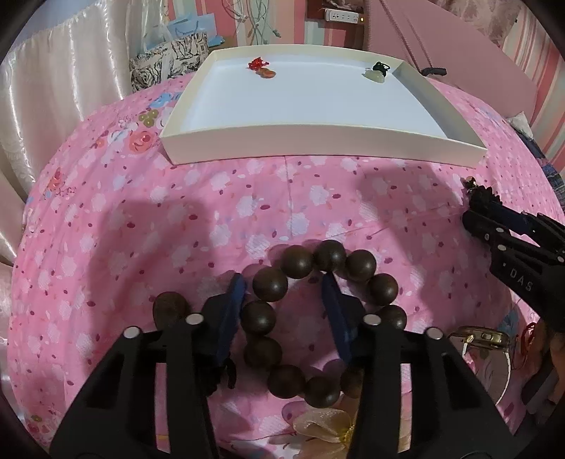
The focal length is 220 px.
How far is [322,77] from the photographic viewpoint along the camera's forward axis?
10.00 inches

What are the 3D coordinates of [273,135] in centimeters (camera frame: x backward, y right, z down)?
(-15.3, -0.7, -6.7)

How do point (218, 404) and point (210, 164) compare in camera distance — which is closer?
point (218, 404)

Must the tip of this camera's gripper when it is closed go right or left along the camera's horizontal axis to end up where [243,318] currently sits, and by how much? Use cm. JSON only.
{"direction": "left", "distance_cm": 2.0}

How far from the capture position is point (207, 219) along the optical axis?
145 millimetres

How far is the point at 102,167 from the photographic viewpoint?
148 millimetres

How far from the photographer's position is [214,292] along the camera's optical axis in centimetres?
12.1

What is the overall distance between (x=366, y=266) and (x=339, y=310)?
1.59 inches

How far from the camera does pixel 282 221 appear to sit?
145 mm

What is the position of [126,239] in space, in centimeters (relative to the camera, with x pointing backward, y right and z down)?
(-13.0, -11.3, 1.1)

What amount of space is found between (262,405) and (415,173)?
8.34 inches

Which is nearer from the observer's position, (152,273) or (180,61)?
(152,273)

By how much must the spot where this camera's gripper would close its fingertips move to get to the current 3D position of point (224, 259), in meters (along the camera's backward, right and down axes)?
(-0.001, -0.036, -0.013)

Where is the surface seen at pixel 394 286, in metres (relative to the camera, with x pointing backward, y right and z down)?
(-0.109, 0.063, 0.035)

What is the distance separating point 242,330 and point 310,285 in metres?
0.047

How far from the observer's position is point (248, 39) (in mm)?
667

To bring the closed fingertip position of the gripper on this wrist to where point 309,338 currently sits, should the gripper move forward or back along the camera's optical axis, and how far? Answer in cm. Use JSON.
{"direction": "back", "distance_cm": 2.2}

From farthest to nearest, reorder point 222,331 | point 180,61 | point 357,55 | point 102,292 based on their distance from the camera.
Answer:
point 180,61, point 357,55, point 102,292, point 222,331

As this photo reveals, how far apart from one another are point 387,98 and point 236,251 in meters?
0.274

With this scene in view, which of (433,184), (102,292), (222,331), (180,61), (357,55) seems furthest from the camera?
(180,61)

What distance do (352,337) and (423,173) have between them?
0.561 feet

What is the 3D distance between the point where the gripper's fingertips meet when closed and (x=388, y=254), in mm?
73

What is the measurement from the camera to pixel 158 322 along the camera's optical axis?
4.13 inches

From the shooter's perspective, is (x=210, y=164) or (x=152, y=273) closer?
(x=152, y=273)

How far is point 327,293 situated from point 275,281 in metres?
0.028

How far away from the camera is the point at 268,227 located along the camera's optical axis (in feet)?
0.468

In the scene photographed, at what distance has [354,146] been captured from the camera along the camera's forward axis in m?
0.165
